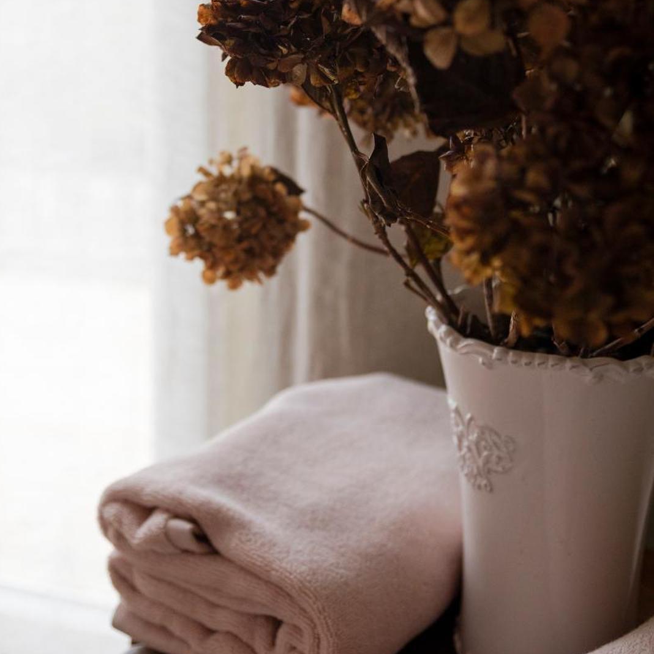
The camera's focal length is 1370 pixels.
the dried leaf near (x=463, y=88) depth from viewpoint: 28 inches.
depth at the thin brown branch near (x=431, y=270): 35 inches.
line length the dried flower stem near (x=379, y=221) to the folded pink towel near (x=295, y=539): 9 inches.
